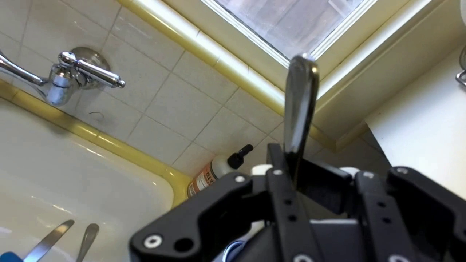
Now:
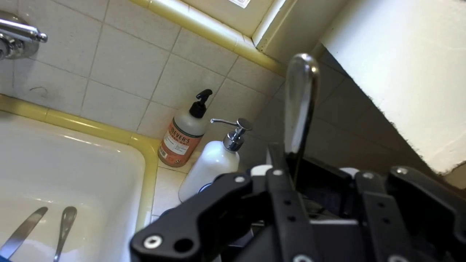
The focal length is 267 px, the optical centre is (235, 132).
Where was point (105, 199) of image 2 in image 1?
[128, 223]
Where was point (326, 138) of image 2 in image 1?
hidden
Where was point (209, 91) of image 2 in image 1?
[251, 147]
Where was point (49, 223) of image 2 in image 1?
[74, 236]
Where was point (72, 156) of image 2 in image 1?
[109, 178]
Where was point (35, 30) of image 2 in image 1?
[117, 77]
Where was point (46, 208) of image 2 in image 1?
[72, 221]
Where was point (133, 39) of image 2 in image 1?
[192, 89]
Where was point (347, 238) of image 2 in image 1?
on the gripper
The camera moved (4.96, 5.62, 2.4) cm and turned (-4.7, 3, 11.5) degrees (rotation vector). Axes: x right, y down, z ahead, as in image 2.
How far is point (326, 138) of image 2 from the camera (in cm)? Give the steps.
In image 1: hidden, so can't triangulate
Estimated depth ≈ 65.9 cm
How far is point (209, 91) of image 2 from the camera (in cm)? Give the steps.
In image 1: (251, 147)
Lens distortion: small
Without the rotation = (251, 147) rotated by (4.7, -3, -11.5) degrees = (238, 123)
Disparity in y = 123 − 91 = 32 px
Pixels from centre = 123 − 132 = -9 px
Depth = (focal length × move down − pixels from centre × move ahead) ÷ disparity = (267 × 5.62 − (-9) × 2.4) ÷ 32 = (1500.54 − (-21.6)) ÷ 32 = 1522.14 ÷ 32 = 47.6 cm
